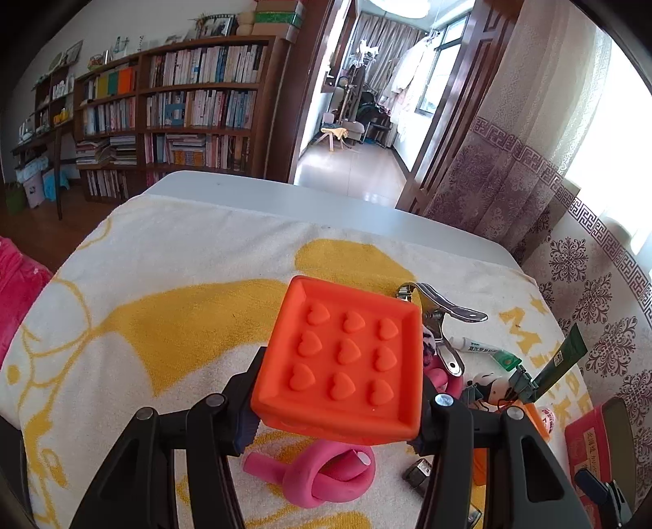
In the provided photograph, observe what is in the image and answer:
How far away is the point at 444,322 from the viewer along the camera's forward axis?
0.26 metres

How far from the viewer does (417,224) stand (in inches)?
17.29

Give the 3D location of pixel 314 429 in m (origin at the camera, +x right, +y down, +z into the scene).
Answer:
(-0.005, 0.047, 0.072)

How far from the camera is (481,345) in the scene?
8.94 inches

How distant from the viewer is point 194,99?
888 millimetres

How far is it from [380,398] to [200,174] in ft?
1.62

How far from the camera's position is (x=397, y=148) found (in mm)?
3600

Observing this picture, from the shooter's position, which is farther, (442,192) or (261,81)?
(261,81)

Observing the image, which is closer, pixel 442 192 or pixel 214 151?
pixel 442 192

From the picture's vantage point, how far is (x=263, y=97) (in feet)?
2.93

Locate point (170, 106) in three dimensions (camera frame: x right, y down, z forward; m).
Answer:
(-0.877, -0.990, 0.891)

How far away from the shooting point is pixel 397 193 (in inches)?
98.31

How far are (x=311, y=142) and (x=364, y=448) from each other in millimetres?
3466

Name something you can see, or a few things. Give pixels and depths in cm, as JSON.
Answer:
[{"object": "orange heart-studded block", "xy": [342, 358], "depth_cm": 7.9}, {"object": "towel", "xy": [171, 261], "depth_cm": 22.7}]

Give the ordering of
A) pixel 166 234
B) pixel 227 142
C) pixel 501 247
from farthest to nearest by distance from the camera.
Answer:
pixel 227 142
pixel 501 247
pixel 166 234

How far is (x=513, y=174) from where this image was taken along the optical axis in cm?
41.0

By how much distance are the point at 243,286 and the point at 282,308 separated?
0.15 metres

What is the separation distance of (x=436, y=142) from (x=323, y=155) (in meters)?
2.06
